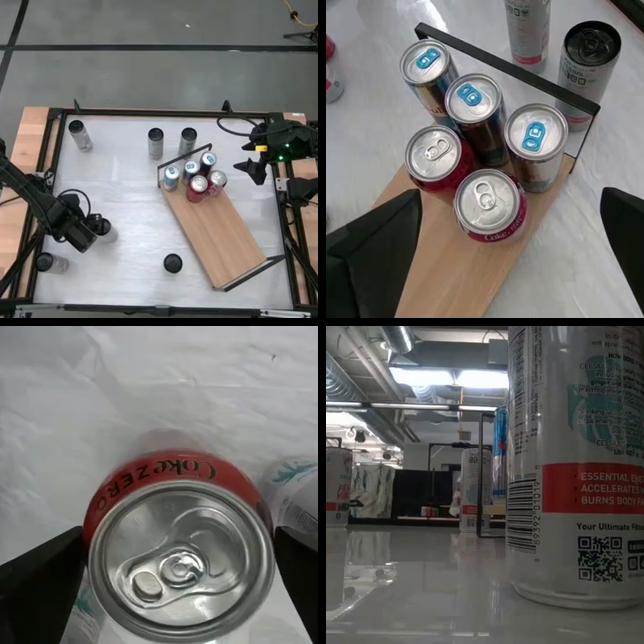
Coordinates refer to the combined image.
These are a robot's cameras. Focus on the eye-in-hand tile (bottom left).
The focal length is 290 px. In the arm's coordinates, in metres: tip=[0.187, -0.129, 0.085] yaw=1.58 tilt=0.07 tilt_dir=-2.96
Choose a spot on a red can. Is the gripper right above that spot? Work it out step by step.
Red can: pixel (178, 559)
Spot straight below the gripper: (178, 537)
Offset right in the image: about -0.001 m
Offset up in the image: about 0.000 m
Image right, in the arm's axes = (cos(yaw), sin(yaw)) = (cos(1.58), sin(1.58)) = (-0.009, 1.000)
Image up, in the arm's axes = (-sin(yaw), cos(yaw)) = (-1.000, -0.009)
Move = offset right * image right + offset up * image up = -0.001 * (-0.009, 1.000) + 0.000 * (-1.000, -0.009) = (0.000, -0.001) m
Target = tip + move = (0.187, -0.129) + (0.000, -0.001) = (0.187, -0.130) m
Distance to move = sqrt(0.000^2 + (-0.001)^2) = 0.001 m
Lined up (within 0.02 m)? 0.001 < 0.02, so yes
